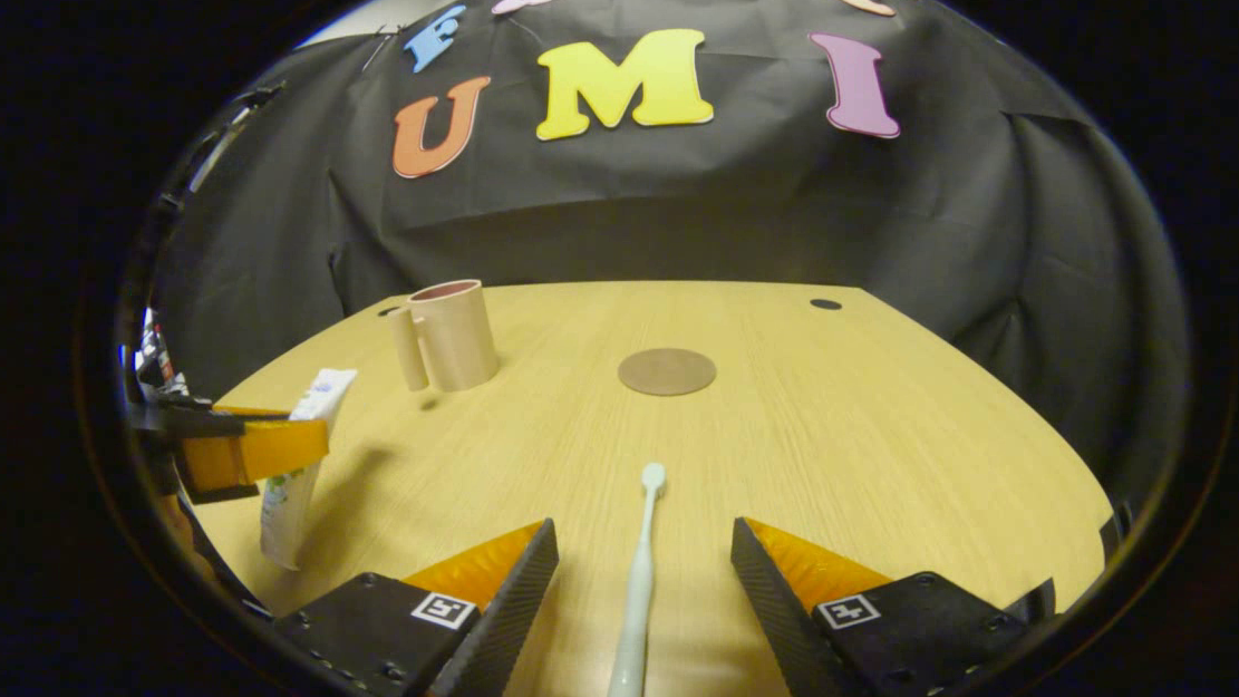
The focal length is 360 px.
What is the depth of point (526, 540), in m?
0.120
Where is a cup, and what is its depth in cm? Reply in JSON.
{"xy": [448, 336], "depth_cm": 26.5}
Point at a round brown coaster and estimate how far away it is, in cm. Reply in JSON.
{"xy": [667, 371], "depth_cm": 32.1}
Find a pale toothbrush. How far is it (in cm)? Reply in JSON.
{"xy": [636, 603], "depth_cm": 12.0}
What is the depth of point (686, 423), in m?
0.251
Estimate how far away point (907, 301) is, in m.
0.600
